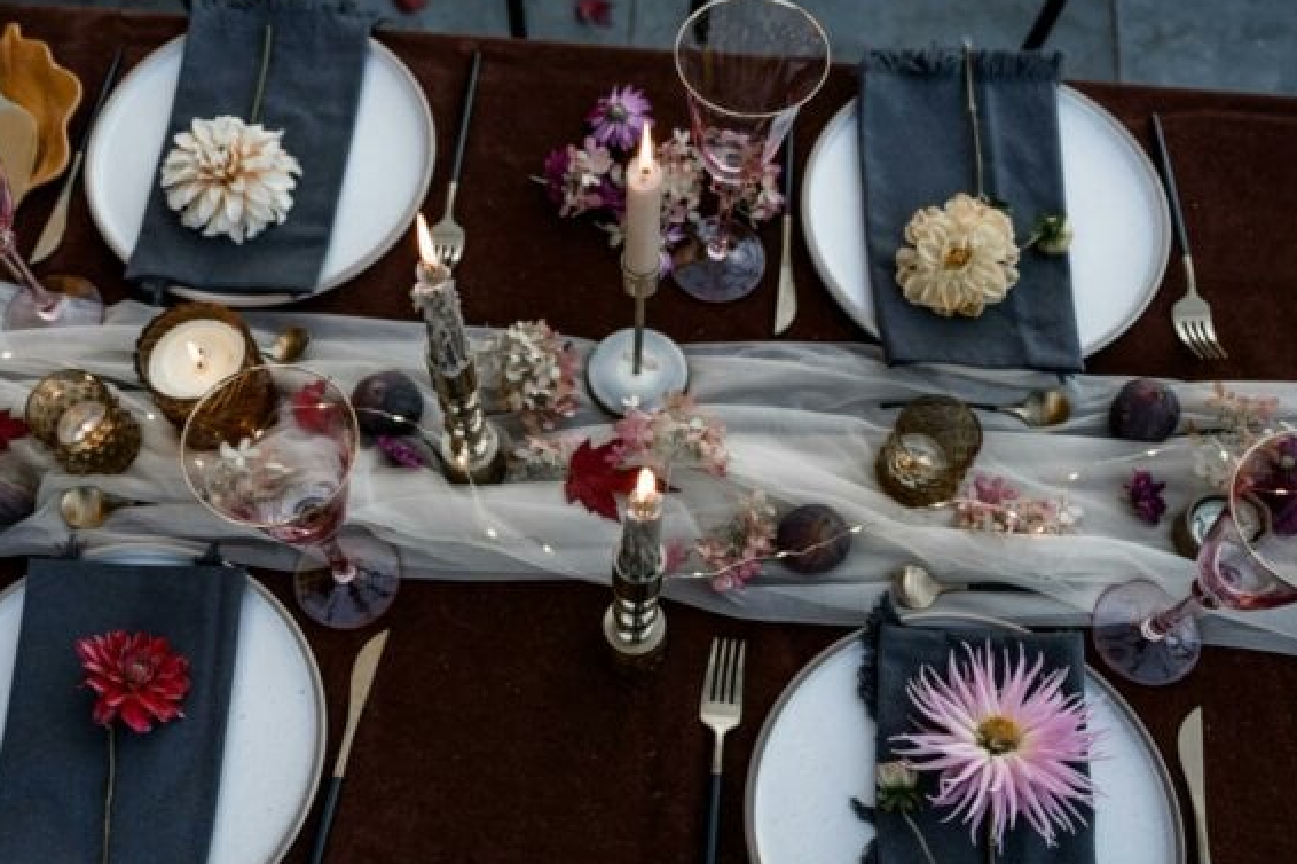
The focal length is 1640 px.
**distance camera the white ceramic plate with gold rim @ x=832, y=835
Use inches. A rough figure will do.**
37 inches

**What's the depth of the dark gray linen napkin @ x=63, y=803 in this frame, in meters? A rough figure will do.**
0.95 meters

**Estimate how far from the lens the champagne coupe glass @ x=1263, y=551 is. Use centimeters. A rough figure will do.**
93 centimeters

